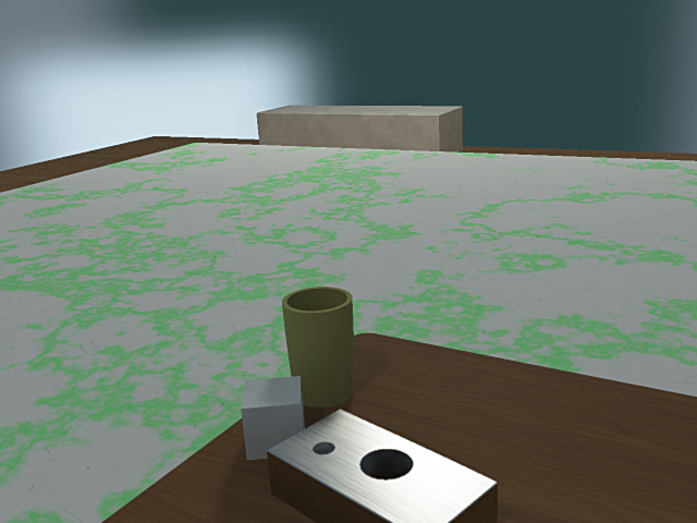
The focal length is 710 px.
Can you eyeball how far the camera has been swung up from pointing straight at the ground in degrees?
71

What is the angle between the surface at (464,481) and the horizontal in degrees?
0

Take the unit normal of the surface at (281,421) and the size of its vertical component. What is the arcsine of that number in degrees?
0

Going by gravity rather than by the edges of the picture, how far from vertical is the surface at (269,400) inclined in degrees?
89

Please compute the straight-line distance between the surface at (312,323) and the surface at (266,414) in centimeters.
6.1

